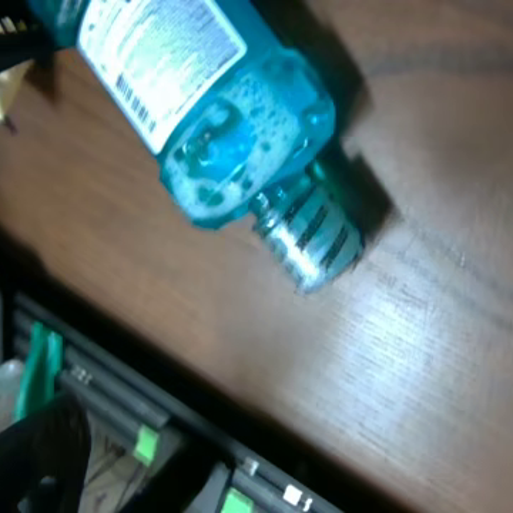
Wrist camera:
Work out how much the end effector should move sideways and vertically to point at the bottle near (223, 99). (in centimetres)
left: 2.3 centimetres and up: 5.4 centimetres

How far is the white label near (158, 44) from the fingertips, broken down into sideways, up-down and forward-back, in centimetres?
left: 4.7 centimetres, up: 7.1 centimetres and forward: 10.6 centimetres

What advance is still needed to bring the fingertips level with the bottle near (223, 99), in centimetres?
approx. 9.3 centimetres

